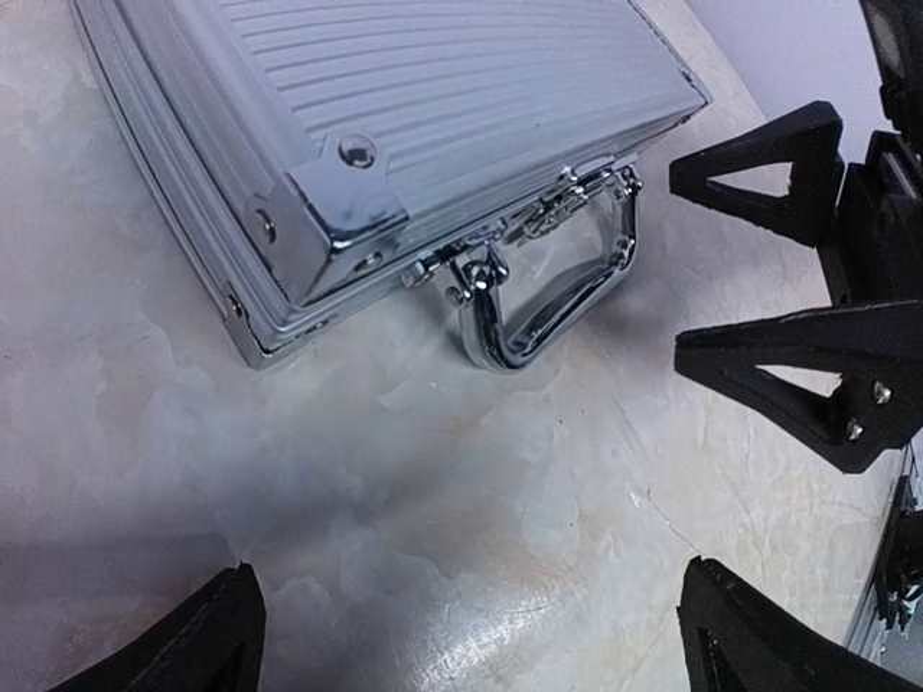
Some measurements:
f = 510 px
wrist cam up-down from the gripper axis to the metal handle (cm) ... 2.6 up
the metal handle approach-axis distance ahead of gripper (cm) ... 6.3
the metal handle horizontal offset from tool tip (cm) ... 1.0 to the right
